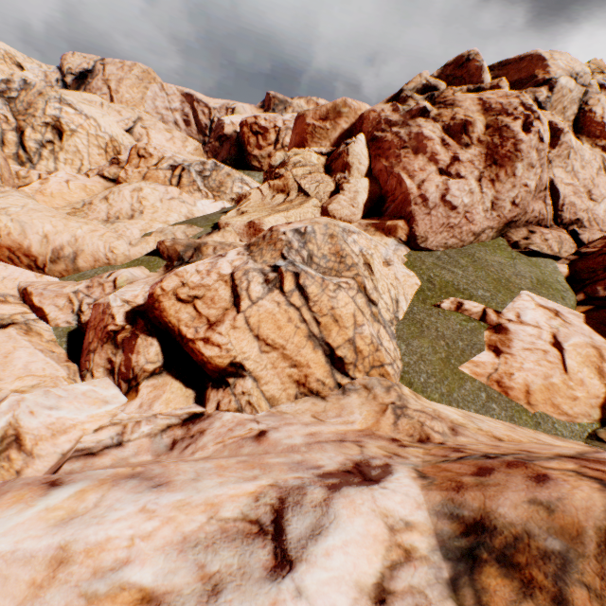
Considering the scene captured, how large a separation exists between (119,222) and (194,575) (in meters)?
13.1

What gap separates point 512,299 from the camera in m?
9.04

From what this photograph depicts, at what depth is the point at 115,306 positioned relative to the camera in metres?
7.27

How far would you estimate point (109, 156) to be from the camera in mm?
39469

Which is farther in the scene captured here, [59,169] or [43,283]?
[59,169]

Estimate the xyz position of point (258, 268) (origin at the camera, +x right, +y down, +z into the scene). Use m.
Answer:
(-1.04, -0.80, 7.02)

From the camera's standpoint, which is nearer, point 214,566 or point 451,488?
point 214,566

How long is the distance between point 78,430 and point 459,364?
8357 mm

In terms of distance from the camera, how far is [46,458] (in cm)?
481

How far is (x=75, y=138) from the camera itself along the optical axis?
3678 cm

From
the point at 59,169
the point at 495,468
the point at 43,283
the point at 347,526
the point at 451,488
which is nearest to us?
the point at 347,526

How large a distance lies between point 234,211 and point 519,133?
10807mm

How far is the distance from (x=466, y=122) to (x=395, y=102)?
3994 mm

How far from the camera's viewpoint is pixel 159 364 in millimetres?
6773

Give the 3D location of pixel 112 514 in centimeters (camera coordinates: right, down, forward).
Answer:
(-137, 152, 217)

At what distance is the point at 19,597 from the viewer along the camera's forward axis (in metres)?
1.70

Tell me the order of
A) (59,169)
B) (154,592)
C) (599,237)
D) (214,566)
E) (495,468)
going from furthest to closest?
(59,169)
(599,237)
(495,468)
(214,566)
(154,592)

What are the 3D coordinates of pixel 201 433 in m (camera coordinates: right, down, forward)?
(-1.85, 2.37, 5.51)

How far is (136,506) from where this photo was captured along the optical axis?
2.29 meters

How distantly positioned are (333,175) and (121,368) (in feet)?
36.6

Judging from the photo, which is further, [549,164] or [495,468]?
[549,164]

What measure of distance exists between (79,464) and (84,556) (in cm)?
344

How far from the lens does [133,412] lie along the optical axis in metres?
6.04
